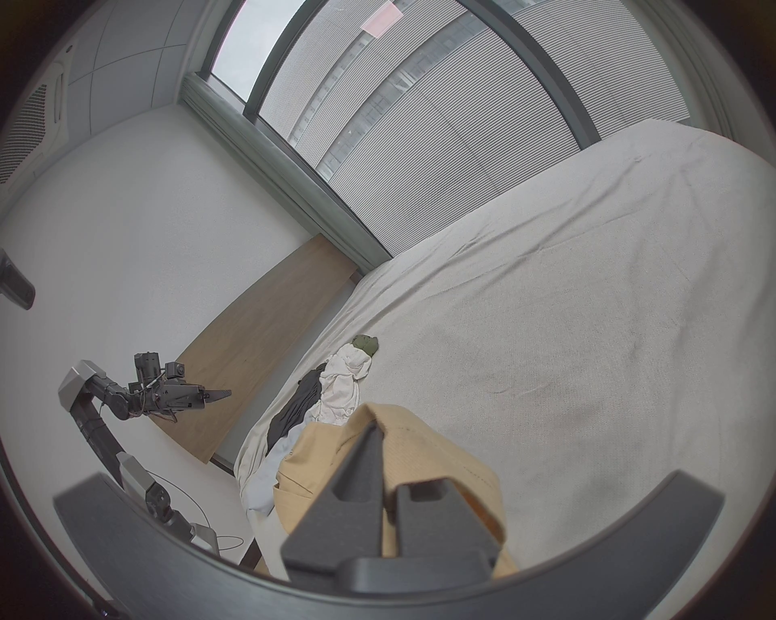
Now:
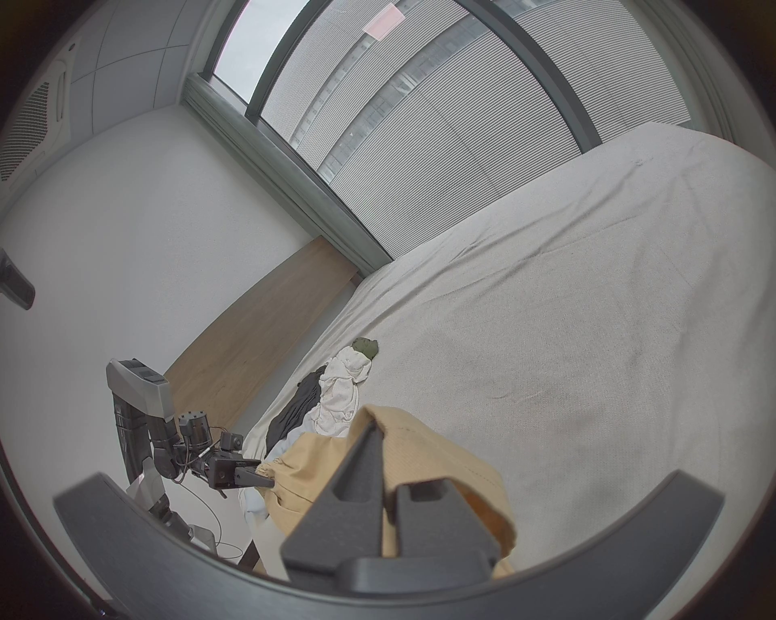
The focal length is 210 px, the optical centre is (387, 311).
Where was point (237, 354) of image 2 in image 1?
[237, 352]
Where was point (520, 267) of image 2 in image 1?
[519, 263]
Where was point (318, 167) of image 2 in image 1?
[316, 165]
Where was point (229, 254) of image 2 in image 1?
[228, 252]
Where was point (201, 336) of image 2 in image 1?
[201, 334]
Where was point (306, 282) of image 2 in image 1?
[305, 280]
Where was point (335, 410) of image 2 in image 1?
[335, 407]
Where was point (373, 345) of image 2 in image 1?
[373, 342]
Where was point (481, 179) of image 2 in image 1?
[480, 176]
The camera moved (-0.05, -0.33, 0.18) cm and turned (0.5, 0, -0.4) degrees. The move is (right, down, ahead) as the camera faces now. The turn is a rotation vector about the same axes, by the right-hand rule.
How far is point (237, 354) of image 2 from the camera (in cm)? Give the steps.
Match in image 1: (237, 352)
Lens distortion: too large to triangulate
Depth by eye ≈ 88.4 cm
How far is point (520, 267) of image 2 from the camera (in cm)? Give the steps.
Match in image 1: (519, 263)
Lens distortion: too large to triangulate
Depth by eye ≈ 39.8 cm
